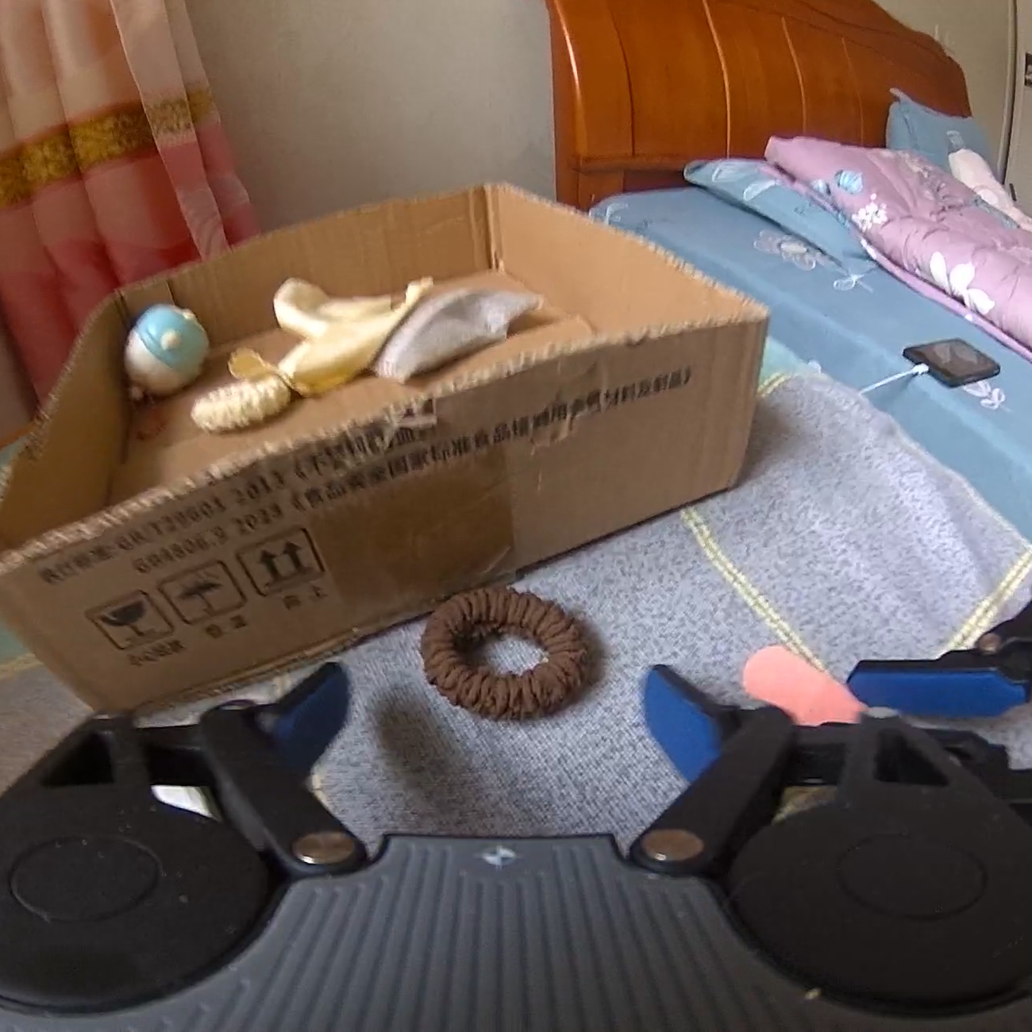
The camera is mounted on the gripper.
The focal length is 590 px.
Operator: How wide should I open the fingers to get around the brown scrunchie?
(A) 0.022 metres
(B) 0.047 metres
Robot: (B)
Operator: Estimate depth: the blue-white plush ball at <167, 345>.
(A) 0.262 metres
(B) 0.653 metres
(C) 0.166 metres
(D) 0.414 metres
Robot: (A)
